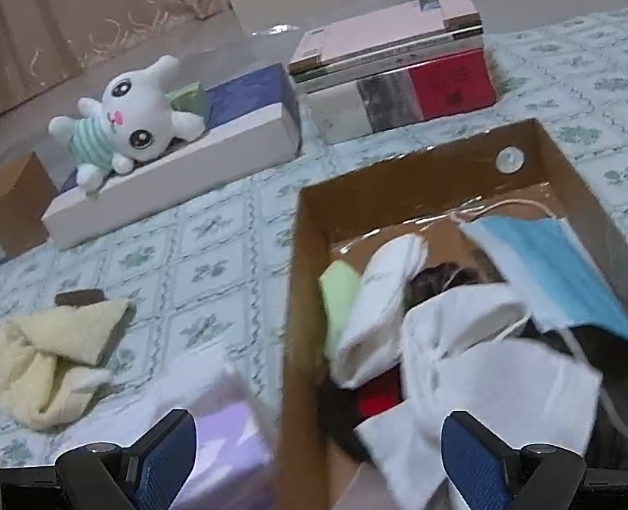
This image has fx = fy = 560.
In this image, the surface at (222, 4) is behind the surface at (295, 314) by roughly 1.603 metres.
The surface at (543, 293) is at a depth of 0.281 metres.
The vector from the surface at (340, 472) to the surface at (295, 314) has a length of 0.103 metres.
